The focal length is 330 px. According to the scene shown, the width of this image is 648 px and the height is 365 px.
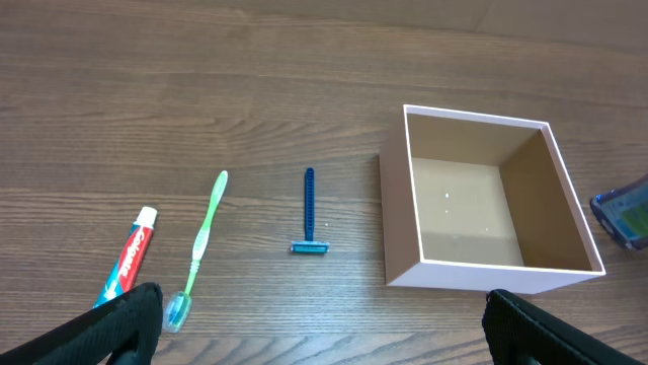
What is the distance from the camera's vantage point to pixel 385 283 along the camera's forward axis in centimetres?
38.1

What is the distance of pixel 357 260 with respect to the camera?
0.39 metres

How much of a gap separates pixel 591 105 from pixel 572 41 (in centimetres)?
17.7

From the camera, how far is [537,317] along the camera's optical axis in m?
0.07

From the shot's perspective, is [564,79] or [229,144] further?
[564,79]

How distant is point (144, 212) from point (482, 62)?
0.60m

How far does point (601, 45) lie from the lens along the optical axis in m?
0.68

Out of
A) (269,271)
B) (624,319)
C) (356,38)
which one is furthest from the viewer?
(356,38)

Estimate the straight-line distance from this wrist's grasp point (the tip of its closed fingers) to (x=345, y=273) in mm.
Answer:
294

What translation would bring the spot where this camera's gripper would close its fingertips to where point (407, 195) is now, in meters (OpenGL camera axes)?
(0.086, 0.022, -0.246)

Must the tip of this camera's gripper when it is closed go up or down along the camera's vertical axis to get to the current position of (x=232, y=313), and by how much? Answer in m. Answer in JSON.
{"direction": "down", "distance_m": 0.102}

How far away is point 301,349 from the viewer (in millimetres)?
336

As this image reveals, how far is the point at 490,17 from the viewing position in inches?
24.23

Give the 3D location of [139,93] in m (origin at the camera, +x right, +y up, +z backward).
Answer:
(-0.264, 0.127, -0.463)

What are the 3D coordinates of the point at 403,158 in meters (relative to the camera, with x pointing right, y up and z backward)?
(0.086, 0.027, -0.362)

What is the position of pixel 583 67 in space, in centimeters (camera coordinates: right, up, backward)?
(50.8, 22.8, -64.0)

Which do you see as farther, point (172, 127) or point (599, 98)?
point (599, 98)

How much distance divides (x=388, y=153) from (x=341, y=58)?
8.88 inches

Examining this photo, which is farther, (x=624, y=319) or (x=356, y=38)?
(x=356, y=38)

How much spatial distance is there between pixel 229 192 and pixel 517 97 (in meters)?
0.51

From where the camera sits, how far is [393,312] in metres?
0.37

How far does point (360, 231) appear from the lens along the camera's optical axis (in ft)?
1.34

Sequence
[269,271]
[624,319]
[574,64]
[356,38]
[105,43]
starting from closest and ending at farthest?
[269,271], [624,319], [105,43], [356,38], [574,64]

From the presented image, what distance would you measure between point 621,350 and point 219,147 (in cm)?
54.7

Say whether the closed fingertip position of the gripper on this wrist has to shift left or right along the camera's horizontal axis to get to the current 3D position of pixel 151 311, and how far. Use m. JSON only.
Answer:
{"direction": "left", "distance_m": 0.047}

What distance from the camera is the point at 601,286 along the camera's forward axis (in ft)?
1.37

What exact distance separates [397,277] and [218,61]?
1.360 feet
